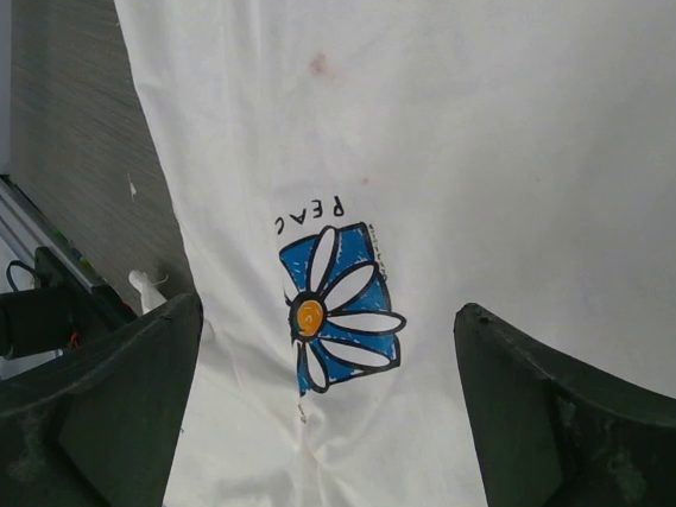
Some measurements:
pixel of the daisy: (340, 309)
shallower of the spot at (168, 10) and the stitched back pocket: not in this picture
depth reading for the spot at (554, 303): 18.2 centimeters
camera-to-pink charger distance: no pink charger in view
